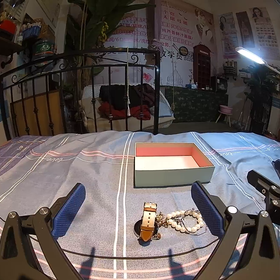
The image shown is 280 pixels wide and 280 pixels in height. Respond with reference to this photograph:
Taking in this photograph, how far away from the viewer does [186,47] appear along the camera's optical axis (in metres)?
2.444

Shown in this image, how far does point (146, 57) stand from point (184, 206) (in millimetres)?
2807

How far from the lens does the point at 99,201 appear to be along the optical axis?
0.235 m

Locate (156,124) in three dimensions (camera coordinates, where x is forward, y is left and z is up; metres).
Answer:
(1.028, -0.127, 0.121)

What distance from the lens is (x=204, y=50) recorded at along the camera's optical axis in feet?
8.154

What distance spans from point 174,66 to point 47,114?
8.998 feet

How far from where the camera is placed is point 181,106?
98.66 inches

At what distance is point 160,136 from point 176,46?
9.550ft

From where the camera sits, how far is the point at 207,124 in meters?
2.621

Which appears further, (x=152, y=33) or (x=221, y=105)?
(x=221, y=105)

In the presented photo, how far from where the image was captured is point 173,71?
2.614m

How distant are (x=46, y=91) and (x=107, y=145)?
678 millimetres

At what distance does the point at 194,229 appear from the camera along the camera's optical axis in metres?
0.169

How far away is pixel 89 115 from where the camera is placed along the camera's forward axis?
57.08 inches

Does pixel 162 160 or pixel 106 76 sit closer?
pixel 162 160

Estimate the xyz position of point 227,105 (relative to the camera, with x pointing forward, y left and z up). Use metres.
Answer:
(2.811, -2.280, 0.926)

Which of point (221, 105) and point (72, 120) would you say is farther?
point (221, 105)

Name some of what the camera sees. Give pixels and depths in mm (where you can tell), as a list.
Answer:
- brown-strap watch [148,220]: 153 mm
- gold chain [161,219]
- open pale-green box [173,177]: 287 mm
- pearl bracelet [186,220]
